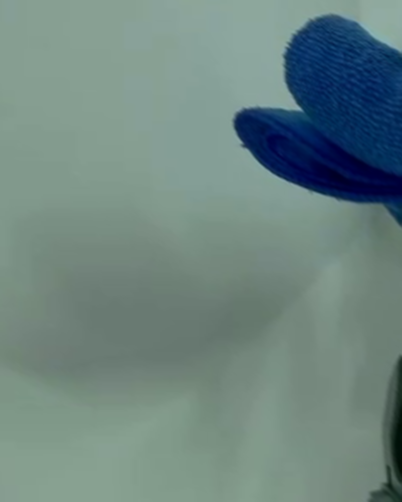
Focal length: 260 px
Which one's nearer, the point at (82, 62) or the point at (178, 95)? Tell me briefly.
The point at (82, 62), by the look of it.
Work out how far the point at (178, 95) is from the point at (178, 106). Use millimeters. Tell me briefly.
Around 11 mm, point to point.
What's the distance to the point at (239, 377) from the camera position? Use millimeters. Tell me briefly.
Depth: 578 mm.
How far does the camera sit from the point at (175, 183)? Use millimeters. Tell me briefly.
Its depth is about 301 mm.
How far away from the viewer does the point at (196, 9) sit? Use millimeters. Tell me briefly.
It's about 186 mm away.
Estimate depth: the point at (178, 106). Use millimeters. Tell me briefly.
I'd estimate 247 mm.
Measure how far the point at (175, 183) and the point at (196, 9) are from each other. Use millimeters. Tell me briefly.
Best guess: 192 mm.
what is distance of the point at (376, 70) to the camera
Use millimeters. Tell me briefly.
54 mm, roughly.
